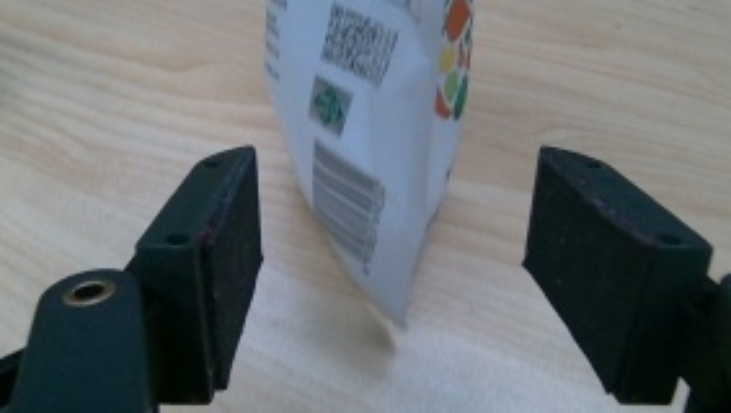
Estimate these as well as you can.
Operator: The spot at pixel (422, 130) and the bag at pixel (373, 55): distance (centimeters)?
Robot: ~2.2 centimetres
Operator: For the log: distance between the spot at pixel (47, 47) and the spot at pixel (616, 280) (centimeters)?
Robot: ~26.0 centimetres
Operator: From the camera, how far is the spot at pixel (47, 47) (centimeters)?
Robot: ~24.8 centimetres
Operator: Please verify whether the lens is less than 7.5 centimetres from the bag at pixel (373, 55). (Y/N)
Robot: N
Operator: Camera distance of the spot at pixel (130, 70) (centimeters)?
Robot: ~24.2 centimetres
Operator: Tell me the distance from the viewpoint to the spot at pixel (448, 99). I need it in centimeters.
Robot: ~14.2 centimetres
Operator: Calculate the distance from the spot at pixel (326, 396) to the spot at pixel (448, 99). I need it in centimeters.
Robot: ~8.8 centimetres
